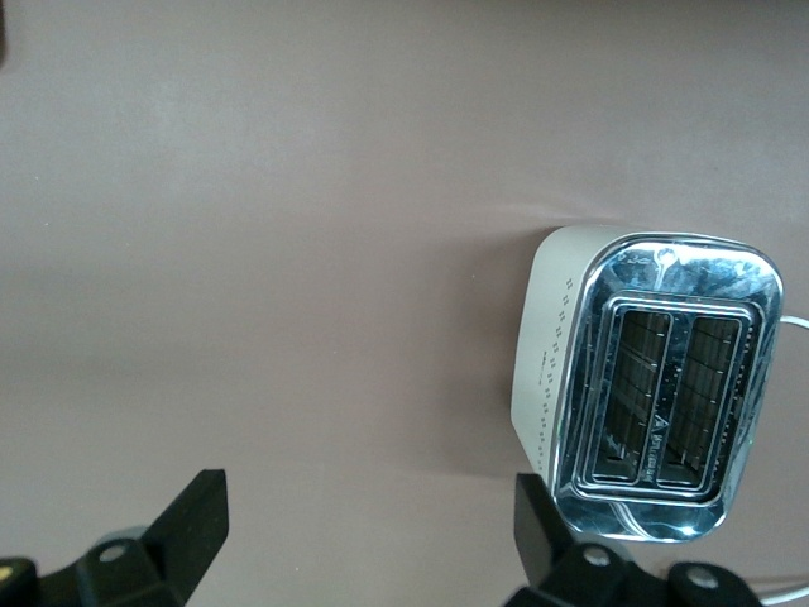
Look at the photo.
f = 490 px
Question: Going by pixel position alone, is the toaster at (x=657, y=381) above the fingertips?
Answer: yes

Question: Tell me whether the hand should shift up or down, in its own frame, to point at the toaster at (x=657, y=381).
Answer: down

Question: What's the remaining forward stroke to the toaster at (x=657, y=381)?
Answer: 19.9cm

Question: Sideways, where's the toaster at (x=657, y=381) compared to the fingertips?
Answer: 20.1cm right

